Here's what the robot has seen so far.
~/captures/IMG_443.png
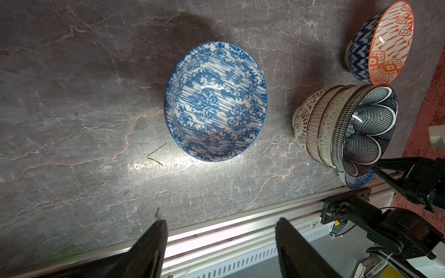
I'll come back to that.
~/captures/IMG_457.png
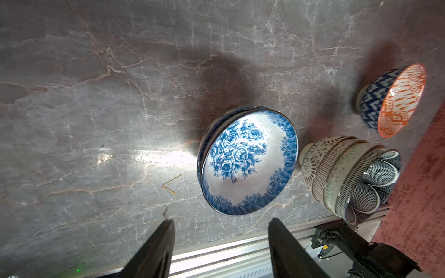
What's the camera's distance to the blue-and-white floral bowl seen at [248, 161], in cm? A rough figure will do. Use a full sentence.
The z-distance from the camera to the blue-and-white floral bowl seen at [248, 161] is 22 cm.
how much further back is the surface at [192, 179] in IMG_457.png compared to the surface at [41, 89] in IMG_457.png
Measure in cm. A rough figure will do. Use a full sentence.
How much farther the surface at [192, 179] in IMG_457.png is than the surface at [41, 89] in IMG_457.png from the camera: 9 cm.
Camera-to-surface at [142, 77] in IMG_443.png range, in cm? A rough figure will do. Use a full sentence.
From the lens, the surface at [142, 77] in IMG_443.png is about 18 cm away.
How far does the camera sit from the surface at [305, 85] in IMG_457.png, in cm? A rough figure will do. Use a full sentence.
The range from the camera to the surface at [305, 85] in IMG_457.png is 25 cm.
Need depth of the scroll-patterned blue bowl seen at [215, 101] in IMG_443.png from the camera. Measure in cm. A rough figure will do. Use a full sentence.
The distance between the lens and the scroll-patterned blue bowl seen at [215, 101] in IMG_443.png is 21 cm.
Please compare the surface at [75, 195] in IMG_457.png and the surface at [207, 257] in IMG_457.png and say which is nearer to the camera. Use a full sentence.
Between the surface at [75, 195] in IMG_457.png and the surface at [207, 257] in IMG_457.png, the one more in the foreground is the surface at [75, 195] in IMG_457.png.
